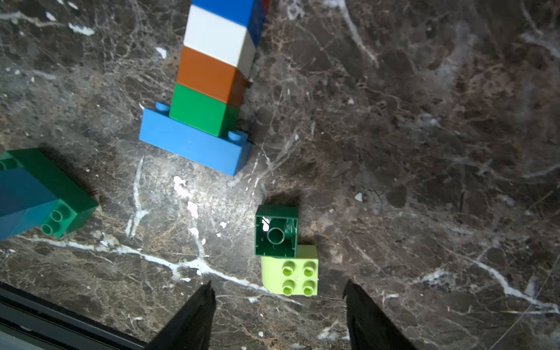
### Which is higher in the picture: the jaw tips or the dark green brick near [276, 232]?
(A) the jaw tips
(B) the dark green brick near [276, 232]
(B)

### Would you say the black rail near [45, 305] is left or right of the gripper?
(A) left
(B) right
(A)

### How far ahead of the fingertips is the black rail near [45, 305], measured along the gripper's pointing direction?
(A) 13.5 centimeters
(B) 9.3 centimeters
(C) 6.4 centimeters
(C)

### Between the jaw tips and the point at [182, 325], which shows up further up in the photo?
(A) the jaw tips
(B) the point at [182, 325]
(A)

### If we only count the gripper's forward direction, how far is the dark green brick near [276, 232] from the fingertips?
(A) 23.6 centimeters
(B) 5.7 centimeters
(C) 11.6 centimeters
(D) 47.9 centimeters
(B)

